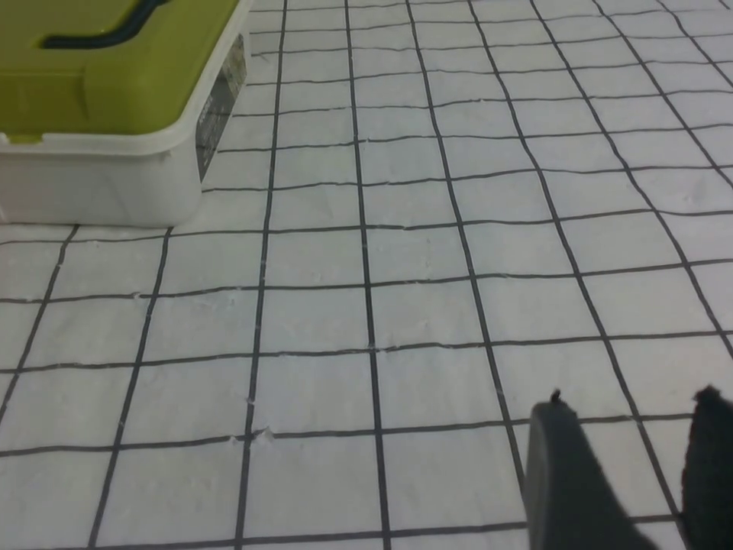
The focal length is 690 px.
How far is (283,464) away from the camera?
0.868 ft

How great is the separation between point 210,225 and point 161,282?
48 mm

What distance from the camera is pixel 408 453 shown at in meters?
0.267

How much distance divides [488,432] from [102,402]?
0.161 m

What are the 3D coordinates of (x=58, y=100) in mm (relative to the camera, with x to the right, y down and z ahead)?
(-143, -81, 323)

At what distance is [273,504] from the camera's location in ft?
0.828

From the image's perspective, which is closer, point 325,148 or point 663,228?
point 663,228

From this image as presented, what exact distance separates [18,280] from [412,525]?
0.240m

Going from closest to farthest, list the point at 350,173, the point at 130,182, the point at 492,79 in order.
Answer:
the point at 130,182 → the point at 350,173 → the point at 492,79

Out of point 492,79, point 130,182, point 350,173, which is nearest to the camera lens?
point 130,182

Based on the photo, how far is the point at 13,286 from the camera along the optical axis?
13.88 inches

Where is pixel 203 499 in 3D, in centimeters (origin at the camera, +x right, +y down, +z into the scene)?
(-6.0, 8.3, 25.6)

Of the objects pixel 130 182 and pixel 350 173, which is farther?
pixel 350 173

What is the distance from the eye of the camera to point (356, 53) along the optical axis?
534mm

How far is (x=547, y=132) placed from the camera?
1.427ft

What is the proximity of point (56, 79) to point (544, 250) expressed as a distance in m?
0.245

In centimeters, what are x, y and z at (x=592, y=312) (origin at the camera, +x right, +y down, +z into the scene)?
(10.3, 1.7, 31.7)

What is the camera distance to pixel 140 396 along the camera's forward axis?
0.967 ft

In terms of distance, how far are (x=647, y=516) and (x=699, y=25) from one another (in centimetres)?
42.7

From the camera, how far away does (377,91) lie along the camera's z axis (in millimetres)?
487

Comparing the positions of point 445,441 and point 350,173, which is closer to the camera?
point 445,441

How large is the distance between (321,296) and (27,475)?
0.473 ft

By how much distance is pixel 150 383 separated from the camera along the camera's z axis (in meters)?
0.300
